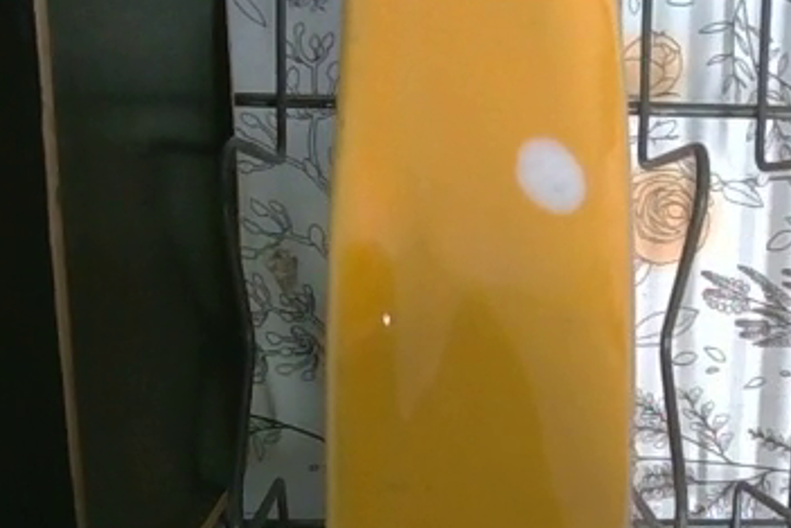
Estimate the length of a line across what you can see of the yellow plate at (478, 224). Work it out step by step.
Physical size ≈ 2.5 cm
Edges: (329, 377), (631, 381)
Size in the image = √((631 − 329)² + (381 − 377)²) = 302 px
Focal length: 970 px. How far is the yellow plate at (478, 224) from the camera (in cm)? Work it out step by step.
Distance = focal length × physical size / size in the image = 970 × 2.5 / 302 = 8.0 cm
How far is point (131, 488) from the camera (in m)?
0.14
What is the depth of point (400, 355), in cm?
7.5
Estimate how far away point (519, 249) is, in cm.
7.7
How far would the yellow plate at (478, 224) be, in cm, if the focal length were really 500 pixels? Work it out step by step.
Distance = focal length × physical size / size in the image = 500 × 2.5 / 302 = 4.1 cm
